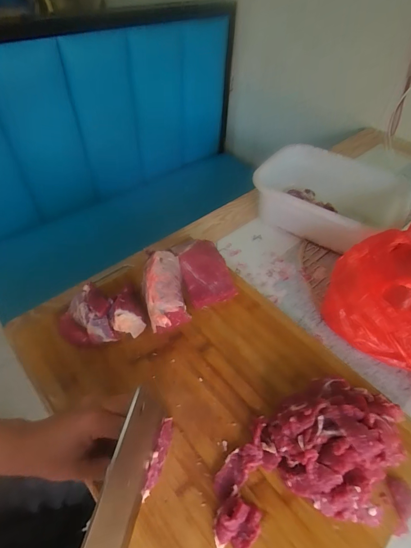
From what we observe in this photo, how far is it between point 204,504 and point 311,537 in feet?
0.373

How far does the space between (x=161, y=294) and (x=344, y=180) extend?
65.9 cm

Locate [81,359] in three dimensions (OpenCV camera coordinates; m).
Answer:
(-0.174, 0.121, 0.444)

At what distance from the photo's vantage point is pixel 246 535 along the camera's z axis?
31.8 centimetres

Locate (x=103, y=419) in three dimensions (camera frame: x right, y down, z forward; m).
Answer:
(-0.107, 0.153, 0.332)

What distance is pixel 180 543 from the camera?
0.319 metres

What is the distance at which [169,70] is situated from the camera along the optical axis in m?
1.090

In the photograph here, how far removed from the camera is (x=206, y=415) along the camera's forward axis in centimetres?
40.3

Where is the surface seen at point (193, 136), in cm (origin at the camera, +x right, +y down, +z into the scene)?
(-5.3, -61.0, 139.6)

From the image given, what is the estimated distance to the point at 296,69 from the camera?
45.00 inches

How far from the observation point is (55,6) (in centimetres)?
176.0

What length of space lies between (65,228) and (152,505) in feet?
4.697

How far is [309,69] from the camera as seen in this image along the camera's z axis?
1.141 m

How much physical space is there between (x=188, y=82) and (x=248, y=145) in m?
0.412

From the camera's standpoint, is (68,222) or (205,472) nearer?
(205,472)

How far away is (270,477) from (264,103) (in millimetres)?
1315

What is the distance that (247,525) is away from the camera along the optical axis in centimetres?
32.3

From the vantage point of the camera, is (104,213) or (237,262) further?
(104,213)

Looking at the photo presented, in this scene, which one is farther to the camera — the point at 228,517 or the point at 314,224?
the point at 314,224

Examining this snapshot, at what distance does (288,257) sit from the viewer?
2.134ft

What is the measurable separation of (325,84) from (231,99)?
0.360 meters

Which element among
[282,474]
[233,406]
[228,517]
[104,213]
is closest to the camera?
[228,517]

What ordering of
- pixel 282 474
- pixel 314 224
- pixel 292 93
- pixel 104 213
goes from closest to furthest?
pixel 282 474 < pixel 314 224 < pixel 292 93 < pixel 104 213
